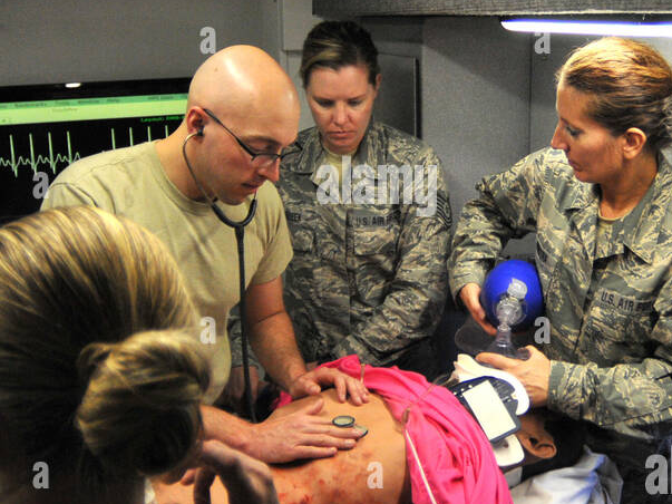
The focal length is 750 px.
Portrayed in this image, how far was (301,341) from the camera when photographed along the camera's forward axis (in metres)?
2.59

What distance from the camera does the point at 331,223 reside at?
8.12 ft

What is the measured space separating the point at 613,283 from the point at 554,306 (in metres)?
0.24

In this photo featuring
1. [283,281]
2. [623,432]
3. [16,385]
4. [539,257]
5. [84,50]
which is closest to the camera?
[16,385]

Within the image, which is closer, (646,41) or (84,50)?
(646,41)

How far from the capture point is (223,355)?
6.41 ft

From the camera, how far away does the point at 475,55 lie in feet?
8.97

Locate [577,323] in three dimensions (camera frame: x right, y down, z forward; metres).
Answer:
(0.65, 0.19, 1.99)

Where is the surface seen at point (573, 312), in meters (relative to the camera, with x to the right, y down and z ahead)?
(0.64, 0.16, 2.00)

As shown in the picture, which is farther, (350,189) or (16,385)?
(350,189)

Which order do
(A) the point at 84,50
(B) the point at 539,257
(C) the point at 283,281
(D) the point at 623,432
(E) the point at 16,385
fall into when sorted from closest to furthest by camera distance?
(E) the point at 16,385, (D) the point at 623,432, (B) the point at 539,257, (C) the point at 283,281, (A) the point at 84,50

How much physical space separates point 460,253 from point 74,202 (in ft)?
3.92

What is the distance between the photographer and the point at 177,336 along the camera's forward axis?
2.41 ft

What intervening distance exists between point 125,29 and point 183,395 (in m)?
2.87

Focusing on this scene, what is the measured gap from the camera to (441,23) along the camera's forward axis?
260cm

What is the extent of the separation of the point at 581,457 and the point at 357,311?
0.91 m

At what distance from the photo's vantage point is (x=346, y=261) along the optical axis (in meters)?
2.49

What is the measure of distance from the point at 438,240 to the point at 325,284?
40 cm

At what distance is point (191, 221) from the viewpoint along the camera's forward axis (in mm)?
1832

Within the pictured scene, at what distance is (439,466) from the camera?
152 centimetres

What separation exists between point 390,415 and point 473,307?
699 millimetres

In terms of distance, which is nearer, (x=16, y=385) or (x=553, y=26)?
(x=16, y=385)

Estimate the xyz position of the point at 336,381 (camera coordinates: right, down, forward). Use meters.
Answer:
(0.00, 0.30, 1.76)
